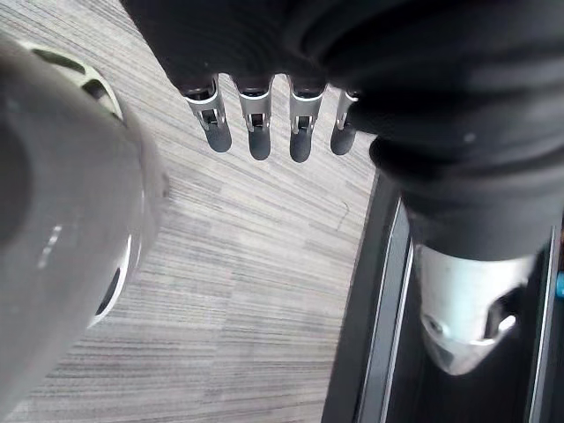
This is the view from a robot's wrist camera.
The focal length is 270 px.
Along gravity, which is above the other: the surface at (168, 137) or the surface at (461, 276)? surface at (461, 276)
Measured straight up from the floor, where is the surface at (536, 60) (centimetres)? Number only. 65.5
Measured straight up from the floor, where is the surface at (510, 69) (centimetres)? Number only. 65.2
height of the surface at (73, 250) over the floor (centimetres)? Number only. 44.4
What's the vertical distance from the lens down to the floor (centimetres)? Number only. 67.0
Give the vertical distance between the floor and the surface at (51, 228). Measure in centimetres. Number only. 46.2
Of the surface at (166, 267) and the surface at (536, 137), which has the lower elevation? surface at (166, 267)
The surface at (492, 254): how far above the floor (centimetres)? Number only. 63.9
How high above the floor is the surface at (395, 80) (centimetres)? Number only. 63.3
